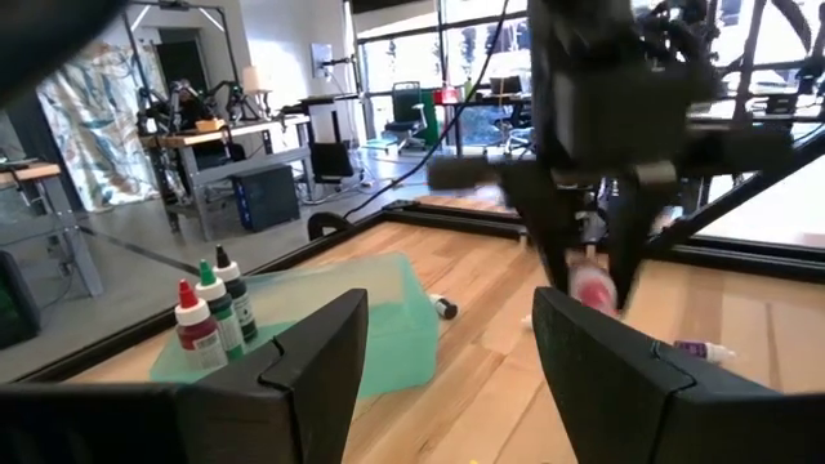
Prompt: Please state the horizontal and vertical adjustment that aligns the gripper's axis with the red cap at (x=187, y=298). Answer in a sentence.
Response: In the gripper's frame, pointing the fingers straight at the red cap at (x=187, y=298) calls for a shift of 220 mm left and 129 mm down.

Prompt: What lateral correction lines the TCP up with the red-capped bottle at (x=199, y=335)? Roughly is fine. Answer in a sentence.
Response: The TCP must translate sideways to align with the red-capped bottle at (x=199, y=335), by 211 mm left.

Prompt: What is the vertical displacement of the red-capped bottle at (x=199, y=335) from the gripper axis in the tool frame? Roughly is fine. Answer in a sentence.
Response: In the tool frame, the up-or-down offset from the tool line to the red-capped bottle at (x=199, y=335) is 163 mm down.

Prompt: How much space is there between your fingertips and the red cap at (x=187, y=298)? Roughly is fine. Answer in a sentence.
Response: The Euclidean distance from the gripper fingertips to the red cap at (x=187, y=298) is 351 mm.

